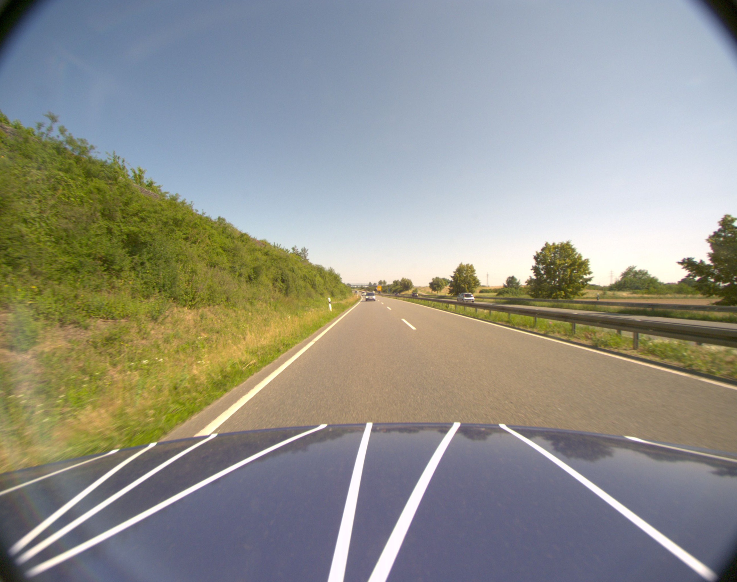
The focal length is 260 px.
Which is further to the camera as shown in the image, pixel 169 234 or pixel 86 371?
pixel 169 234

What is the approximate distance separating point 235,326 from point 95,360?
5461 mm

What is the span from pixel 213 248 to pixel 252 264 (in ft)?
12.0

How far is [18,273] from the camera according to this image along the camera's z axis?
561 cm

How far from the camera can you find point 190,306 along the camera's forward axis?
9866 mm

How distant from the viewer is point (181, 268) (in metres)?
10.5

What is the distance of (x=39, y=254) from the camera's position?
228 inches

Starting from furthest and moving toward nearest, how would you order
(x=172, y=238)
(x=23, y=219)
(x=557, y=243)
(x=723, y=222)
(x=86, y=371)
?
(x=557, y=243), (x=723, y=222), (x=172, y=238), (x=23, y=219), (x=86, y=371)

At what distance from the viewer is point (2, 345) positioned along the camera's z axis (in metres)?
4.55

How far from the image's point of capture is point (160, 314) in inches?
299

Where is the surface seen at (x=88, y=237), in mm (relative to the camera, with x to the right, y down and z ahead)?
(-7858, -1581, 7227)

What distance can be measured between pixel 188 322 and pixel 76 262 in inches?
129

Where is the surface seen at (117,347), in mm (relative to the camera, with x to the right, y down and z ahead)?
(-5755, 1234, 5905)

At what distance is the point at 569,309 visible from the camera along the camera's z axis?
21.4 metres

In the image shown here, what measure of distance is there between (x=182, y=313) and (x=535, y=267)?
33.1 metres

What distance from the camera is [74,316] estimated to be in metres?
6.08

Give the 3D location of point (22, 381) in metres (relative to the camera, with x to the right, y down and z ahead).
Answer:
(-5.67, 1.43, 4.22)

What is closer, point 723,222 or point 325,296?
point 723,222

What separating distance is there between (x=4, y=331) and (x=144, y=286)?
376 centimetres

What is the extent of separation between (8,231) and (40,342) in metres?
2.71

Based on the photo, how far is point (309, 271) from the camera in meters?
33.0

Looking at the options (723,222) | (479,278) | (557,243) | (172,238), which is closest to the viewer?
(172,238)

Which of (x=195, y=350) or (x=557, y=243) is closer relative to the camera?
(x=195, y=350)
